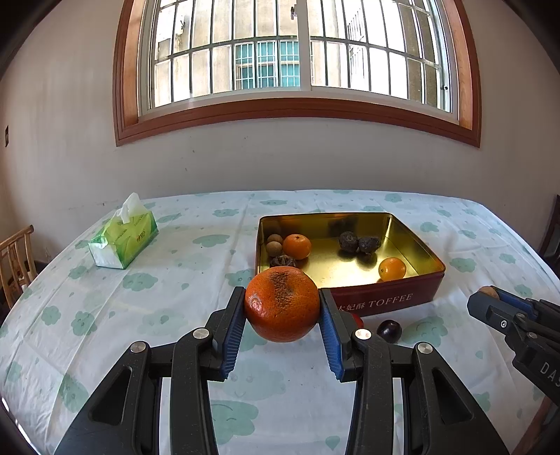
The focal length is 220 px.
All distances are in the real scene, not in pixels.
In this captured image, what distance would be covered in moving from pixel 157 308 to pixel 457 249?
53.4 centimetres

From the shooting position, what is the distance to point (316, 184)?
730 millimetres

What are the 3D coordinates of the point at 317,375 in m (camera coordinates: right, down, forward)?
(0.034, 0.129, 0.169)

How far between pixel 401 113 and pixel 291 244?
65.5cm

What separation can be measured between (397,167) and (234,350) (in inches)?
31.78

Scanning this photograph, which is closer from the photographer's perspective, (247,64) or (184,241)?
(184,241)

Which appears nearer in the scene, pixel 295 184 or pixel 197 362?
pixel 197 362

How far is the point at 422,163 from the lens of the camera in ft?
2.179

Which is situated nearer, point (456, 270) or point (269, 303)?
point (269, 303)

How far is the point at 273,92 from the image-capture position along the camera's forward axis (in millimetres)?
659

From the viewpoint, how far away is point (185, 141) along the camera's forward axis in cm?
66.3

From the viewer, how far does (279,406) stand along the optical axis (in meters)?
0.143

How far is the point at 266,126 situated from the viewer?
2.110 ft

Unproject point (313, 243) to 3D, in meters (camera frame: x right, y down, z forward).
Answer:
(0.055, 0.010, 0.369)

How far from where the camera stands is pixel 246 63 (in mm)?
698

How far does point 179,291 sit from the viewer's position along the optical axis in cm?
27.0

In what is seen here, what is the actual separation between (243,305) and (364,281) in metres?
0.223
